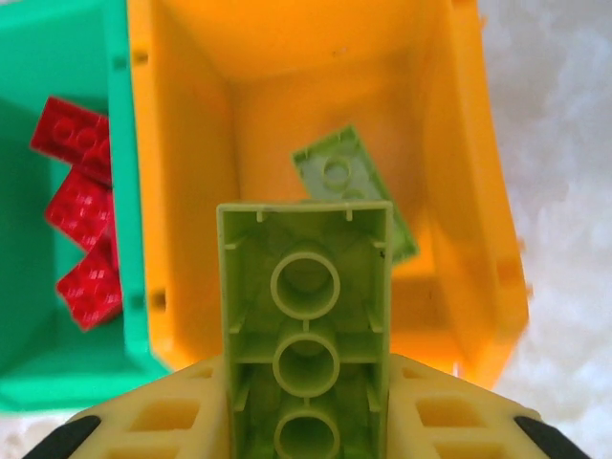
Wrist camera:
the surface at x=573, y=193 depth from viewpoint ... 18.0 cm
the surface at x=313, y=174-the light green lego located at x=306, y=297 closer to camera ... the light green lego located at x=306, y=297
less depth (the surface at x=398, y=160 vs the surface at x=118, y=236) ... the surface at x=118, y=236
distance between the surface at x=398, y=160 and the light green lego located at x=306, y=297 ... 13.6 cm
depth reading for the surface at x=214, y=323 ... 15.8 cm
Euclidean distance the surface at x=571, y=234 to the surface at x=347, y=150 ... 11.7 cm
